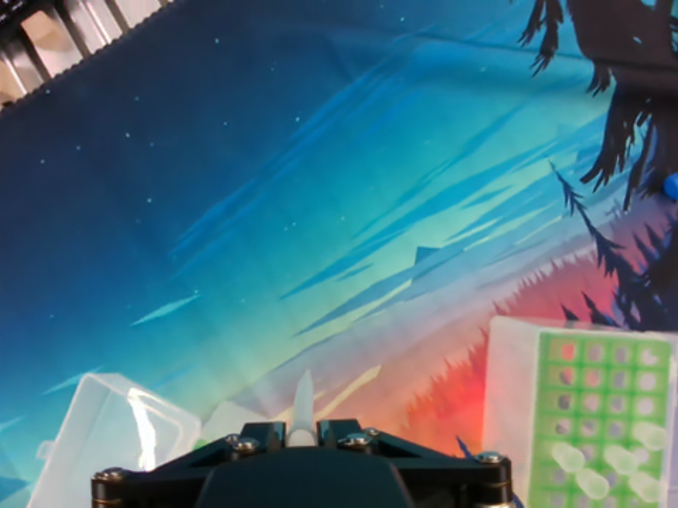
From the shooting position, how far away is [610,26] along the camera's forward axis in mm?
570

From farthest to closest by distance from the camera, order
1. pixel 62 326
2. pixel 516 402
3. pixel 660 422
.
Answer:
pixel 62 326, pixel 516 402, pixel 660 422

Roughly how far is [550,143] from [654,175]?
0.314 ft

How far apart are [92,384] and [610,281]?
0.440m

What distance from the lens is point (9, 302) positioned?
0.546 m

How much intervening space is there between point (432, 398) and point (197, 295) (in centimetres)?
22.7

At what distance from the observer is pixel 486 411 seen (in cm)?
56.5

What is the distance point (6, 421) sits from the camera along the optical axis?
545 mm

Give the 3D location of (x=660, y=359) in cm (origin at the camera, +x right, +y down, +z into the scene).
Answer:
(21.3, 7.0, 43.6)

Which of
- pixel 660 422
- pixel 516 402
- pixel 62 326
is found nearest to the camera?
pixel 660 422

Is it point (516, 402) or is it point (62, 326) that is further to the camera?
point (62, 326)

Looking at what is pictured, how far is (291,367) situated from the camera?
1.837 ft

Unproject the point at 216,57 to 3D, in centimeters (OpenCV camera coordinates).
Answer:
(-10.6, -17.1, 55.4)

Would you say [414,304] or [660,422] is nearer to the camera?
[660,422]

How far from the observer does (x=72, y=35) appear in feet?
1.798

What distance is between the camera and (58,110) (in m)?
0.547

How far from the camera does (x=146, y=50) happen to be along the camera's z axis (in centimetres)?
55.0

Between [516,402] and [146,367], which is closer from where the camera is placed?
[516,402]

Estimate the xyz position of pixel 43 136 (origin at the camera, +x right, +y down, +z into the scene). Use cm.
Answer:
(-25.7, -10.3, 54.7)

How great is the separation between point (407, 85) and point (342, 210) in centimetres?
12.3

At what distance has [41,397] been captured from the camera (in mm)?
547

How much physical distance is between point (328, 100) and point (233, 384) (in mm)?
263

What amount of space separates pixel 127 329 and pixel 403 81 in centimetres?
32.4
